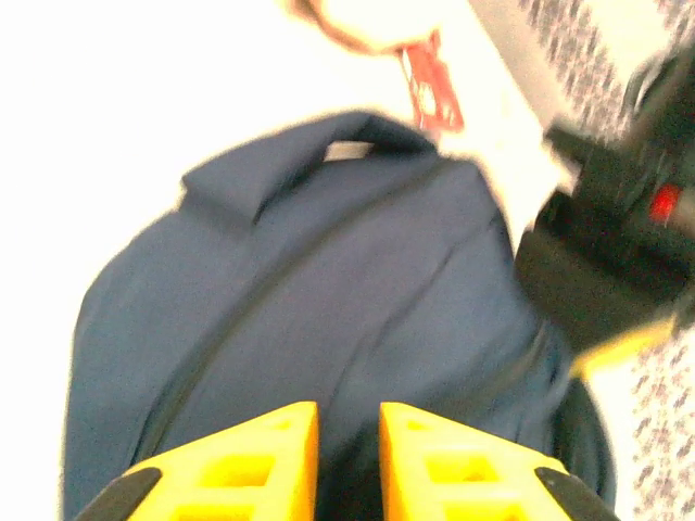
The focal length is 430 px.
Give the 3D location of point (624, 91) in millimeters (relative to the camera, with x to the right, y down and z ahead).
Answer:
(402, -251, 612)

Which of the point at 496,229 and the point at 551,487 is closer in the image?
the point at 551,487

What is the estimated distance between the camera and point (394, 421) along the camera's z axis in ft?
0.267

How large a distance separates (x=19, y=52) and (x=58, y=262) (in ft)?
0.312

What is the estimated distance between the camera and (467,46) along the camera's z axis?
1.687ft

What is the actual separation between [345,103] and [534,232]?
0.209 m

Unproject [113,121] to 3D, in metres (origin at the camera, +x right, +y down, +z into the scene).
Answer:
(-0.115, -0.071, 0.209)

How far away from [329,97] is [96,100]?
0.545 feet

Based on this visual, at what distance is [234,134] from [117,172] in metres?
0.075

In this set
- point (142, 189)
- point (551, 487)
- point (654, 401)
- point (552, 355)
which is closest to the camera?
point (551, 487)

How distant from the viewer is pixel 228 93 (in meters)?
0.259

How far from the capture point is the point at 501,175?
50.4 cm

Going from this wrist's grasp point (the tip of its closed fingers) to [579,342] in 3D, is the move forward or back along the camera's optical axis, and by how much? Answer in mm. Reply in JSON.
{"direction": "forward", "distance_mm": 63}

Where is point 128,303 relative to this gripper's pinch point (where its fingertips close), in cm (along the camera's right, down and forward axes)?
(-8.7, -2.0, 7.4)

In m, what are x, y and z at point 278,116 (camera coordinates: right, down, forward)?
(-0.046, -0.099, 0.283)

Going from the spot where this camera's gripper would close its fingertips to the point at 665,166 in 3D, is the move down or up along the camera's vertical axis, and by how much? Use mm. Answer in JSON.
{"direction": "up", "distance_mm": 69}

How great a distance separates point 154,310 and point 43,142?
9.5 cm

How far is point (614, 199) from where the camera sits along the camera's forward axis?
0.134 metres

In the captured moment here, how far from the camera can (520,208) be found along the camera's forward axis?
0.525 m

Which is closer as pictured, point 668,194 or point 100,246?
point 668,194

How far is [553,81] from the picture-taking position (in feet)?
2.075

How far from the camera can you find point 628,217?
133 mm

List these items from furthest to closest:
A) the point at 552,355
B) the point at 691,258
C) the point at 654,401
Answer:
the point at 654,401
the point at 552,355
the point at 691,258

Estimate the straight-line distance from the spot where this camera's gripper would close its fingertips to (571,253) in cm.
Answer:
12.0

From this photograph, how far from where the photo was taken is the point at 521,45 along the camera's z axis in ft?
1.988
